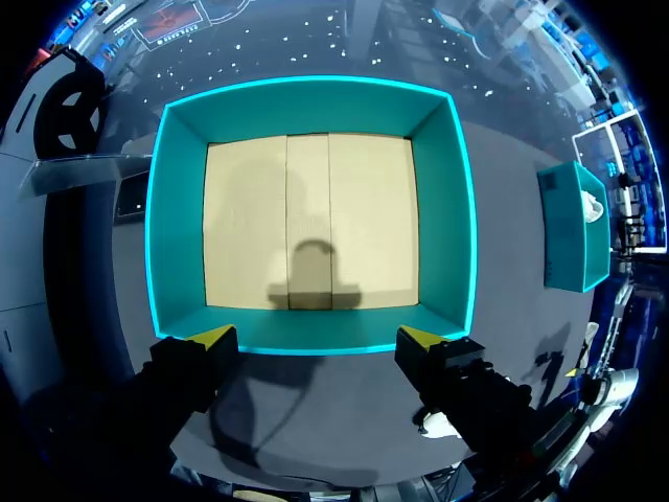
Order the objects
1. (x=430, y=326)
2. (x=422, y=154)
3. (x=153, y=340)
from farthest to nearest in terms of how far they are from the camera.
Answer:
1. (x=153, y=340)
2. (x=422, y=154)
3. (x=430, y=326)

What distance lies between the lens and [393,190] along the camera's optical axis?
1.094 feet

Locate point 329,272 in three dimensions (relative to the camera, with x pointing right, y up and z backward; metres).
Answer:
(0.004, -0.033, -0.333)

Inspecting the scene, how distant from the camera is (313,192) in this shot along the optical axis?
32.9cm

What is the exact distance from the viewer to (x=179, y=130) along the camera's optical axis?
0.23m

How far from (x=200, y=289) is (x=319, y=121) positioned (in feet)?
1.05

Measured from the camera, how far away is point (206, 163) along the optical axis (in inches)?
12.68

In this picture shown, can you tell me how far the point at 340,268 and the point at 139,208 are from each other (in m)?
0.41

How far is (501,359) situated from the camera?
356 millimetres

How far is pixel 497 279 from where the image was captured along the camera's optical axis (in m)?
0.35

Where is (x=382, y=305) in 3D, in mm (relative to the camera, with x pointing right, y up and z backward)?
(87, -88, -335)

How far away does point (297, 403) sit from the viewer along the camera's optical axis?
13.39 inches

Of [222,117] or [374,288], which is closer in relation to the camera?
[222,117]

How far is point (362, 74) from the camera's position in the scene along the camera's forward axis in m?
0.33

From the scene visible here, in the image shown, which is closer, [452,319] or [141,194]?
[452,319]

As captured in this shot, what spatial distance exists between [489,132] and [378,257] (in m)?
0.40

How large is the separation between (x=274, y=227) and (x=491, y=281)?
16.58 inches
